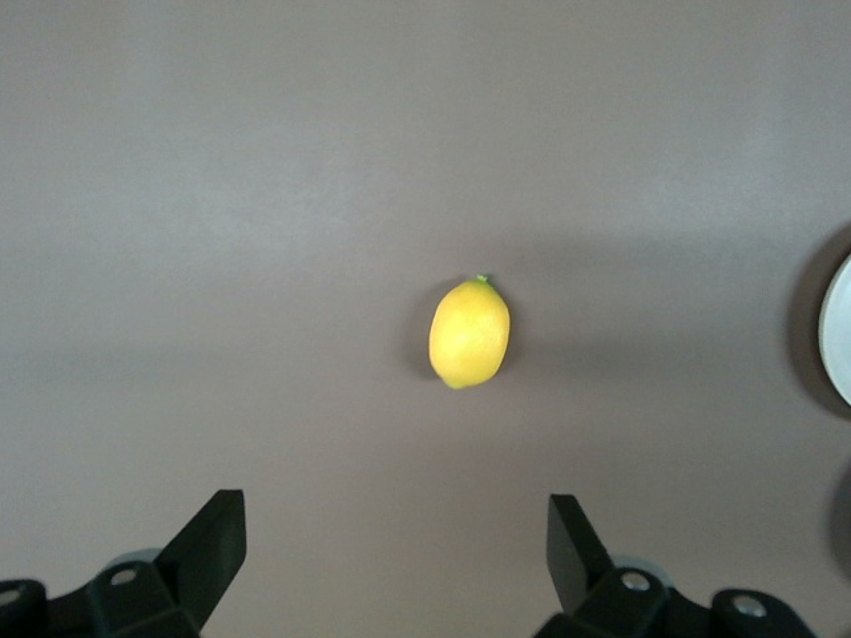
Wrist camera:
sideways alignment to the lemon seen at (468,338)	right: 40 millimeters
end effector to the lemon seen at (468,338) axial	238 millimeters
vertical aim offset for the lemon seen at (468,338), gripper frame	up: 31 millimeters
